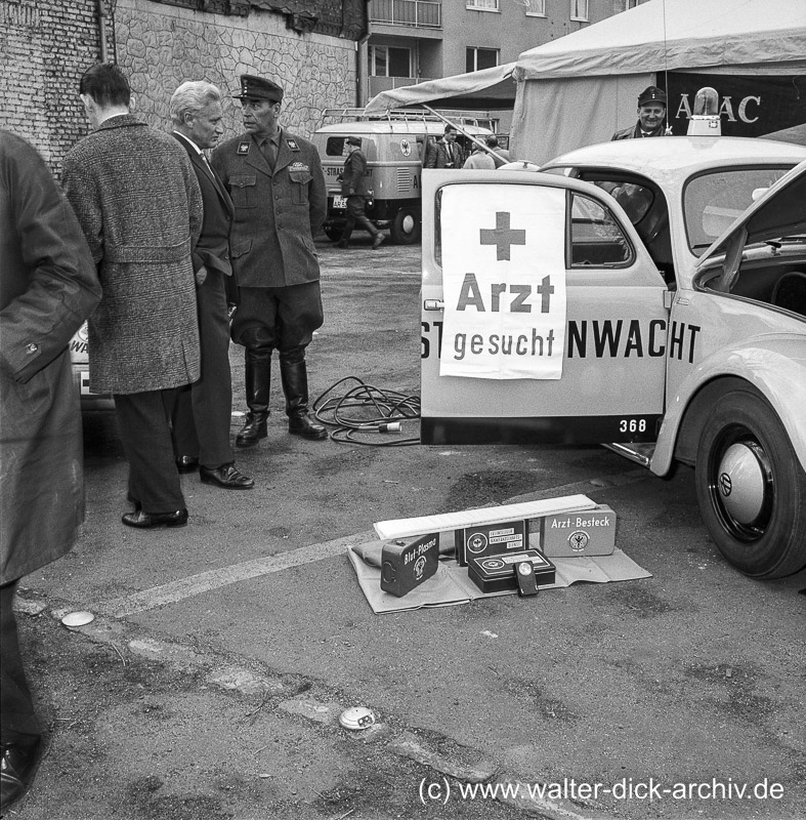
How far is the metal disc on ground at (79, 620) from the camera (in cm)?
398.4
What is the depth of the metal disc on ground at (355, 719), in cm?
322.3
